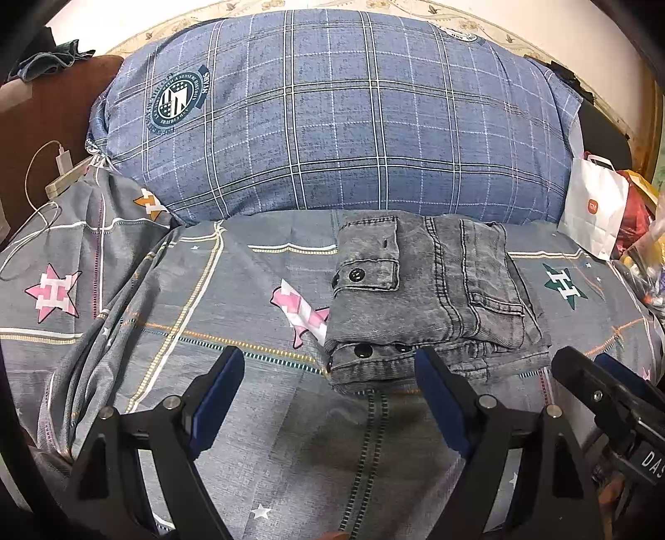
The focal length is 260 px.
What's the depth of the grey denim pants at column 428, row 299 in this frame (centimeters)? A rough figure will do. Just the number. 21
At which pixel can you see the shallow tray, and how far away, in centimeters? not found
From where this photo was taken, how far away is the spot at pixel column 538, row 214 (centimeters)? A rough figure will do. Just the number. 46
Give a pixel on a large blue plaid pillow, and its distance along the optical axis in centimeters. column 333, row 116, 39 centimetres
